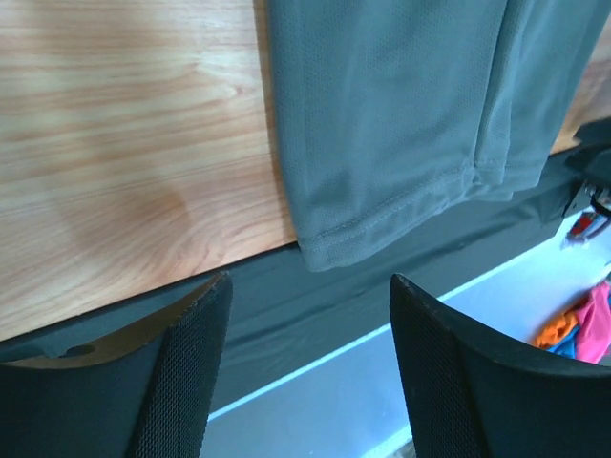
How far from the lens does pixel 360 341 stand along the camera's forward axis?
29.3 cm

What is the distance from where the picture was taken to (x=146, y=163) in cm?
12.8

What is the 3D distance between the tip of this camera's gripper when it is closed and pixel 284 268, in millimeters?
50

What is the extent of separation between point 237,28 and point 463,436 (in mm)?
127

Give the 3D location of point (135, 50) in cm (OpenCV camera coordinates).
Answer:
(-5.1, -5.2, 10.6)

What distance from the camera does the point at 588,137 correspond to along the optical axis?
0.896ft

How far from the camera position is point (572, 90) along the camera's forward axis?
224 millimetres

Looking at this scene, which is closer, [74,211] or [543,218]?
[74,211]

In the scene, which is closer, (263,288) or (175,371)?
(175,371)

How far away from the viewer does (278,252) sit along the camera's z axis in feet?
0.618

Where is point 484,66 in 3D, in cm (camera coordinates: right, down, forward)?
(8.2, -7.8, 17.5)

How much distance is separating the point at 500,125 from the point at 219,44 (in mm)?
152

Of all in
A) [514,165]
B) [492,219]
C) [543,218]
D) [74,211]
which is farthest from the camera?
[543,218]

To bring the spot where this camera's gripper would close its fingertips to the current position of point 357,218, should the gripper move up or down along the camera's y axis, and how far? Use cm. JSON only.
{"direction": "up", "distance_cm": 2.7}

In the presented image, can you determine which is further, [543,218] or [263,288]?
[543,218]

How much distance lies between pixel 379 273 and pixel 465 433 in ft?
0.576

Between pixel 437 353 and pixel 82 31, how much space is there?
4.86 inches

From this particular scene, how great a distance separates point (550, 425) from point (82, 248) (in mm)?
144

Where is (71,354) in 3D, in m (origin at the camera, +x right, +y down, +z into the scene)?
(-0.047, 0.024, 0.071)

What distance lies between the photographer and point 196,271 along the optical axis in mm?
169

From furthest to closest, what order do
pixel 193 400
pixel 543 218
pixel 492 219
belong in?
pixel 543 218
pixel 492 219
pixel 193 400

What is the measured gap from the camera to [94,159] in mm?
118

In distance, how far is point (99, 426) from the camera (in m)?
0.059

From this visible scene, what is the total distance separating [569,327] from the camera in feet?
2.118

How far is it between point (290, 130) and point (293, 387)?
210mm

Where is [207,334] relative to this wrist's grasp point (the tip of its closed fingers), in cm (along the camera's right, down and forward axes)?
(-3.1, 1.1, -3.5)

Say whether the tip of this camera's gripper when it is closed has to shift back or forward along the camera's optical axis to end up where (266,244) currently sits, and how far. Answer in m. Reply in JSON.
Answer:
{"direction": "forward", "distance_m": 0.033}
